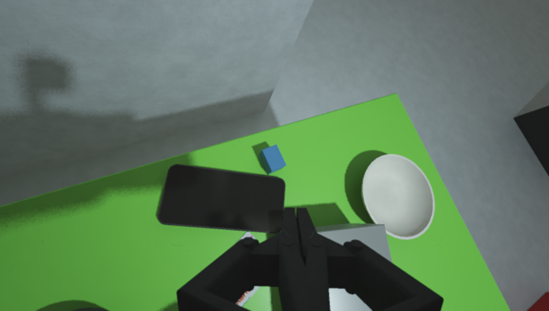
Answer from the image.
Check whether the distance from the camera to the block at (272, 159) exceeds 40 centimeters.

No.

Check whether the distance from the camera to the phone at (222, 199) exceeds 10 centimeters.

Yes.

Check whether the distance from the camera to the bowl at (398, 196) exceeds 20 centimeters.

Yes.

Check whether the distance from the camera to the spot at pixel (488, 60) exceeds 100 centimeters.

Yes.

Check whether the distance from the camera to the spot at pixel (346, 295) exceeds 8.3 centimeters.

Yes.

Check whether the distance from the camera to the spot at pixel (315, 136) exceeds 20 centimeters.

Yes.

